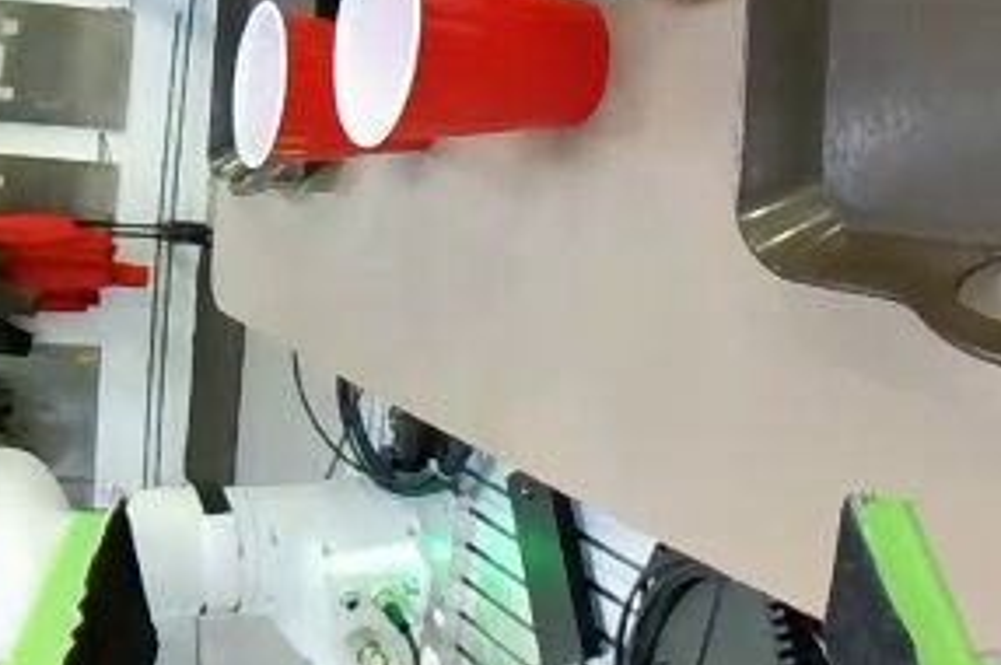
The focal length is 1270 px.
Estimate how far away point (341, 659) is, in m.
1.024
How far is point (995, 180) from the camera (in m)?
0.373
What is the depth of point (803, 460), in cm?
44.6
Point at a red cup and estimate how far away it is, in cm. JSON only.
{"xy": [453, 47], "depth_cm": 54.0}
